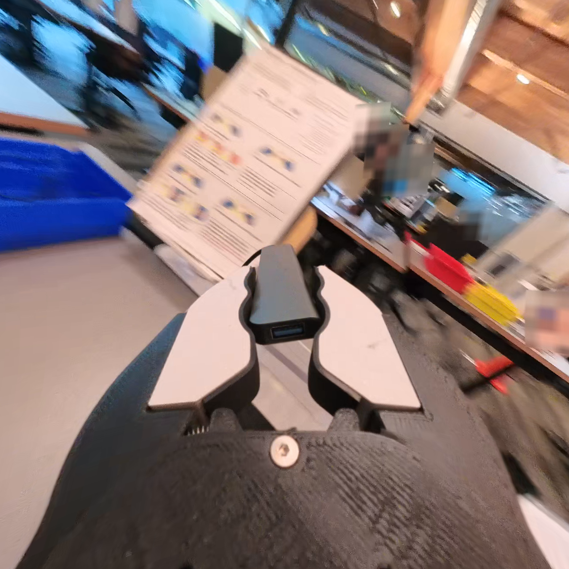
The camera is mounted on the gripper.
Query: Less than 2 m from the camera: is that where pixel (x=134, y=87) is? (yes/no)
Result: No.
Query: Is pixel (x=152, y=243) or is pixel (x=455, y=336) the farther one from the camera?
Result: Pixel (x=455, y=336).
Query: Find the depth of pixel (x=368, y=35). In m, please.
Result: 4.9 m.
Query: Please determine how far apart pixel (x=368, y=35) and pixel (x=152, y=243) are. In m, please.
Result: 7.0 m.
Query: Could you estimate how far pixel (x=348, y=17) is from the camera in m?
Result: 4.9 m.
